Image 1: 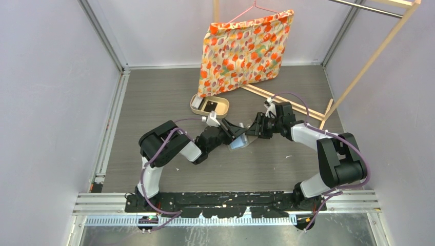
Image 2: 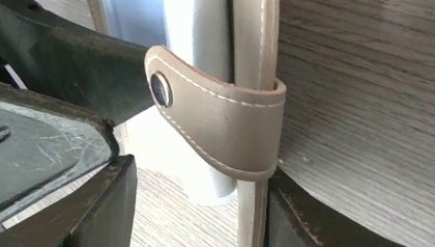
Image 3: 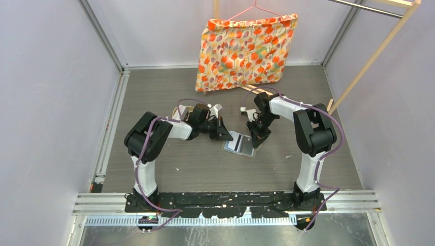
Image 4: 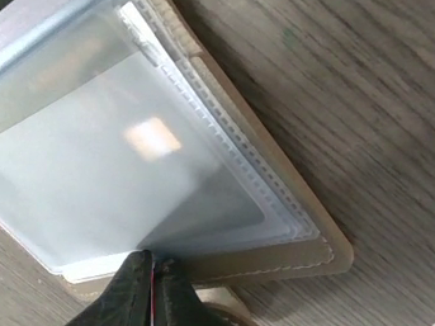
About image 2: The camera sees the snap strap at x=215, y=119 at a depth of 0.111 m.
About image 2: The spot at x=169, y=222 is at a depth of 0.246 m.
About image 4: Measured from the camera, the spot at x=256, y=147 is 0.105 m away.
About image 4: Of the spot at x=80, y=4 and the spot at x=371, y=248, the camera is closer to the spot at x=80, y=4.
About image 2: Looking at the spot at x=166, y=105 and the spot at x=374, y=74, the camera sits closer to the spot at x=166, y=105.
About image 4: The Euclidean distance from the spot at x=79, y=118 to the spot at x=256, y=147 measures 0.039 m.
